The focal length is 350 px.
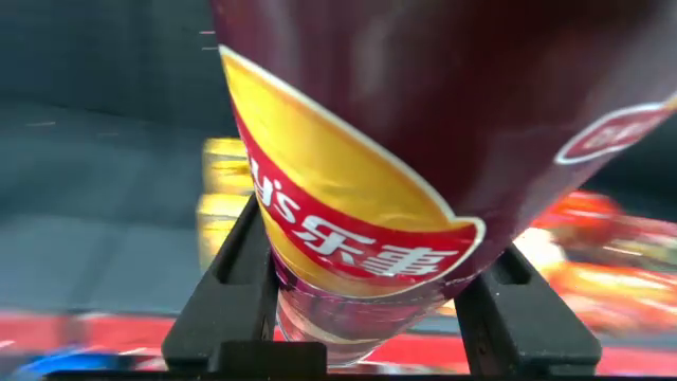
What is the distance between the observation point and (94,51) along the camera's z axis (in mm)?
466

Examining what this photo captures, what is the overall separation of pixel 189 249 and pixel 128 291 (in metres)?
0.085

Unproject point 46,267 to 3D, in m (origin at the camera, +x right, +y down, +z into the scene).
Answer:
(-0.331, 0.088, 0.389)

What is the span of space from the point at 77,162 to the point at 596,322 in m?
0.781

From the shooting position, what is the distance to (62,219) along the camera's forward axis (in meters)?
0.440

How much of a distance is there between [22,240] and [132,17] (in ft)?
1.002

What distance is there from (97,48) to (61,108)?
0.407 ft

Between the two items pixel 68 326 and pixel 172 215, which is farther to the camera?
pixel 172 215

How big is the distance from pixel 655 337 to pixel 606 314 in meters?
0.121

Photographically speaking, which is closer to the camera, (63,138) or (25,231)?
(25,231)

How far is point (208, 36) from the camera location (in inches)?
18.22

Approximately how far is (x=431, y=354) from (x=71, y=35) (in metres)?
0.637

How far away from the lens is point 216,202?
0.359 metres

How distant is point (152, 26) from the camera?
0.452 meters

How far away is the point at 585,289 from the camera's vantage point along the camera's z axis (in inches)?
17.05

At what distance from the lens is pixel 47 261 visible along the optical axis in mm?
395

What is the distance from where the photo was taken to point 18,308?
350 mm

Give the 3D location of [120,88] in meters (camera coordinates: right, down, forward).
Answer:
(-0.317, -0.148, 0.501)

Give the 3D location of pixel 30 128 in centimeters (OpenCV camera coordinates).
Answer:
(-47.7, -9.5, 53.2)

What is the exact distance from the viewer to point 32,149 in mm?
514
